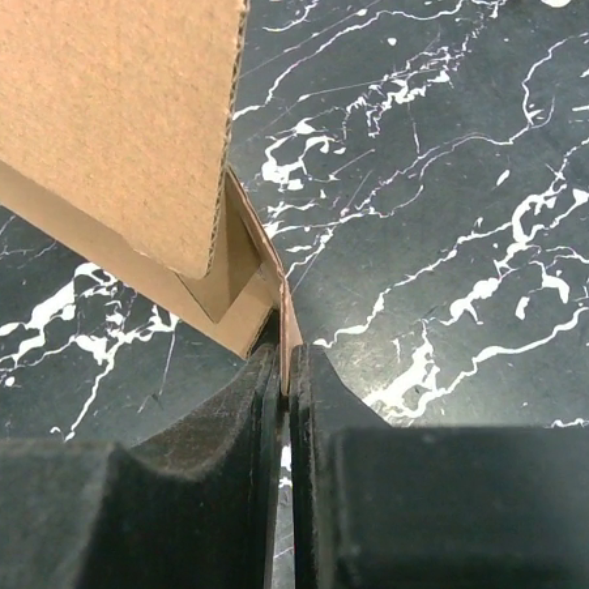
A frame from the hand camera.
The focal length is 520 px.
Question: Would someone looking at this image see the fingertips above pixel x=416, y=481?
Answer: Yes.

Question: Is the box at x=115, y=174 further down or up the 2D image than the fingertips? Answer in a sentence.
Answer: In the 2D image, the box at x=115, y=174 appears further up.

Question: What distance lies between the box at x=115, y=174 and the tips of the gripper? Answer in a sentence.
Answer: From the end effector fingertips to the box it is 0.070 m.

